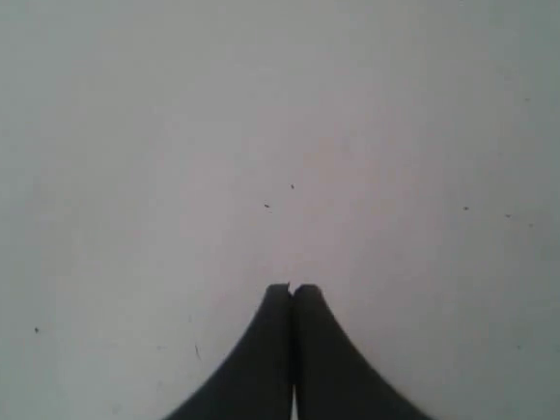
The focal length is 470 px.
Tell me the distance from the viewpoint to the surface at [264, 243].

Close to 216 millimeters.

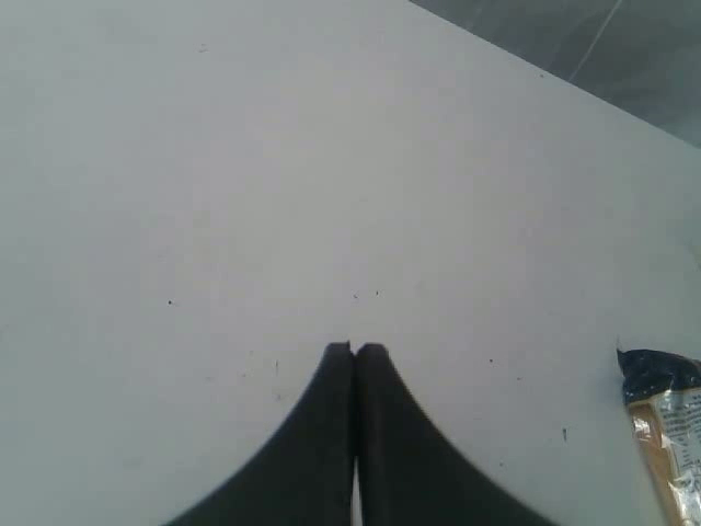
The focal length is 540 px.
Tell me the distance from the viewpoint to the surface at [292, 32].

Close to 503 millimeters.

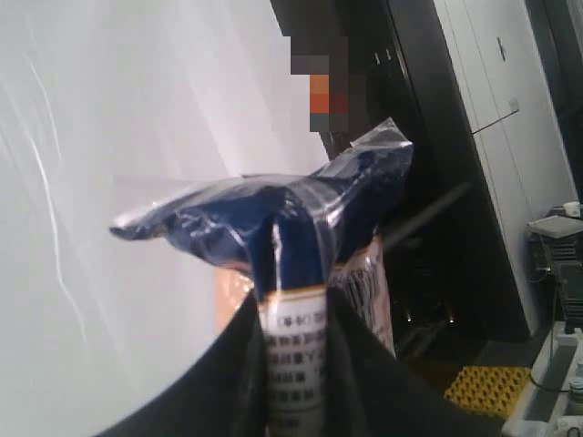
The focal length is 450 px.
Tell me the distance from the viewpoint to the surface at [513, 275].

Close to 2534 millimeters.

